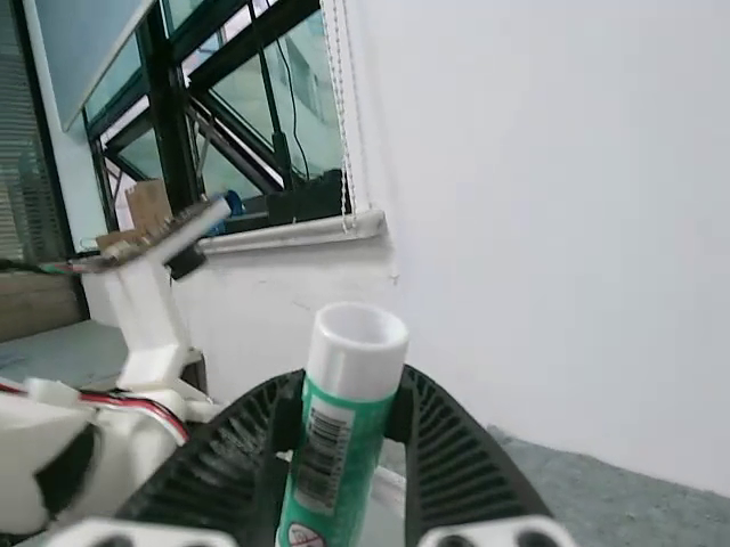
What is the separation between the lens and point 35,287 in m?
2.183

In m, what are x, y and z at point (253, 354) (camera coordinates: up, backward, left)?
(-0.167, -1.067, 0.252)

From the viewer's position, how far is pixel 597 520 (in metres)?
0.447

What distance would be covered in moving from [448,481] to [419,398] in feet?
0.087

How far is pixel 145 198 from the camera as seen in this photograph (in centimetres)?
144.9

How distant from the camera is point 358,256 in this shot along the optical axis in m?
0.758

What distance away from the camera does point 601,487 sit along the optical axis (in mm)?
485

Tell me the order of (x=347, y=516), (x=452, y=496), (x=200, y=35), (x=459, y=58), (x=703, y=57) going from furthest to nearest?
(x=200, y=35) → (x=459, y=58) → (x=703, y=57) → (x=347, y=516) → (x=452, y=496)

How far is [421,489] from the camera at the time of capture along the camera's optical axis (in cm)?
8.9

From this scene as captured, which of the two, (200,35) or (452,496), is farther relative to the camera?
(200,35)

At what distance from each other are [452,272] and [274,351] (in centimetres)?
49.2

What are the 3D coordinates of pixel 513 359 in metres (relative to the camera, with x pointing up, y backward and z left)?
(-0.098, -0.592, -0.160)

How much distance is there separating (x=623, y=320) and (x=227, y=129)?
3.595 ft

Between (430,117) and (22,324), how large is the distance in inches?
88.00

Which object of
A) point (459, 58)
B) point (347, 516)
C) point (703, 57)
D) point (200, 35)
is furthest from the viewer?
point (200, 35)

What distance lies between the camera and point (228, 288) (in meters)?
1.071

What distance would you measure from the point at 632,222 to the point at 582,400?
0.637 ft

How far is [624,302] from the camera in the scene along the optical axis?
481 mm

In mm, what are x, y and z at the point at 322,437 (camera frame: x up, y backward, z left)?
(-37, -116, 12)

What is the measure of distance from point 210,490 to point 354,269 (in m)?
0.689

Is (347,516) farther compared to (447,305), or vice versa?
(447,305)

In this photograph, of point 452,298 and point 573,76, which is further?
point 452,298

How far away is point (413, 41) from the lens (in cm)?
58.5
